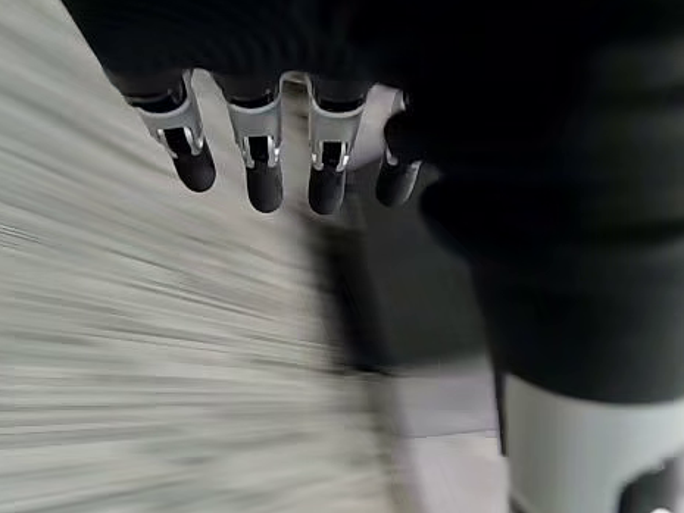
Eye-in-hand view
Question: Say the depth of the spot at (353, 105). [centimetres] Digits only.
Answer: 12.5

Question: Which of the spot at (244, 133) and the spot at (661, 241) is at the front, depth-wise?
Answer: spot at (661, 241)

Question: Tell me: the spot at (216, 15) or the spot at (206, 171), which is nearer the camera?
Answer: spot at (216, 15)

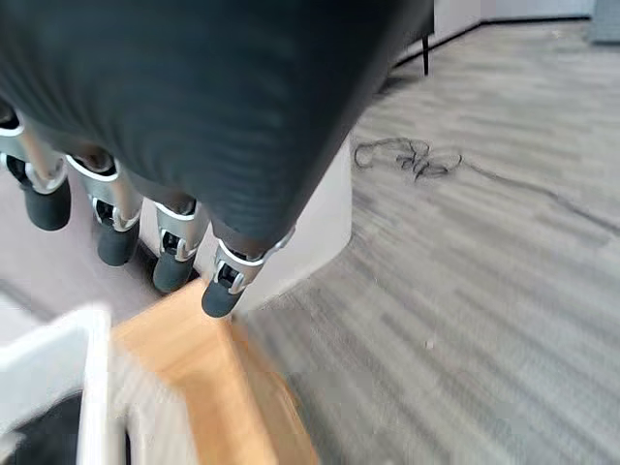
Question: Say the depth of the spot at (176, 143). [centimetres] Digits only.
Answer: 6.8

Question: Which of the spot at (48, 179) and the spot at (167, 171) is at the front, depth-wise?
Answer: spot at (167, 171)

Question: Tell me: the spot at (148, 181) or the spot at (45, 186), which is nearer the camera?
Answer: spot at (148, 181)

